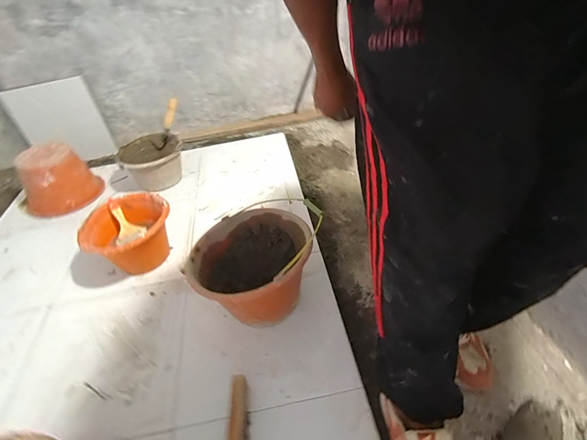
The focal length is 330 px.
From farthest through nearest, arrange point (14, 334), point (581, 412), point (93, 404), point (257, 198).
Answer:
point (257, 198), point (14, 334), point (93, 404), point (581, 412)

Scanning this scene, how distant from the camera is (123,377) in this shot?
2.533 feet

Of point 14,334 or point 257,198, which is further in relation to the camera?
point 257,198

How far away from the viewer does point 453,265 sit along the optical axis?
406mm

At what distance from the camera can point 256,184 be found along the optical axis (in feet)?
4.286

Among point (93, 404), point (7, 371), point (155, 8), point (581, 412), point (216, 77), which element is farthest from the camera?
point (216, 77)

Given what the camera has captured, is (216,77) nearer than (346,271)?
No

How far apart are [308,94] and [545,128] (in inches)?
62.98

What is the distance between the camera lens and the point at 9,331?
0.898 meters

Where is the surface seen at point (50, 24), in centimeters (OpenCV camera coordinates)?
(-109.5, -88.1, 147.5)

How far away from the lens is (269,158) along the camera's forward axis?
4.847 ft

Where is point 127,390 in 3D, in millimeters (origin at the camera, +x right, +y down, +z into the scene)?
(-378, 389, 745)

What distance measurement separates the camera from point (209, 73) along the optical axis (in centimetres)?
169.6

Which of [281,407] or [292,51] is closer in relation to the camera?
[281,407]

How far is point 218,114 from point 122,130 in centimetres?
54.9

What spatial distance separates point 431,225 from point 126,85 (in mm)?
1762

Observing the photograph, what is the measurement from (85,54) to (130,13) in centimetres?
33.1

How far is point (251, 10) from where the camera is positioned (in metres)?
1.520

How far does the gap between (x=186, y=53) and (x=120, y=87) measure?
1.263 feet

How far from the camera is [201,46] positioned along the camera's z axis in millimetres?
1612

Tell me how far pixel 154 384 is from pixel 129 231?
1.536 ft

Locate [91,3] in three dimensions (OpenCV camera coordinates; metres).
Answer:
(-0.895, -0.960, 1.453)

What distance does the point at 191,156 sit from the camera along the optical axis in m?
1.512
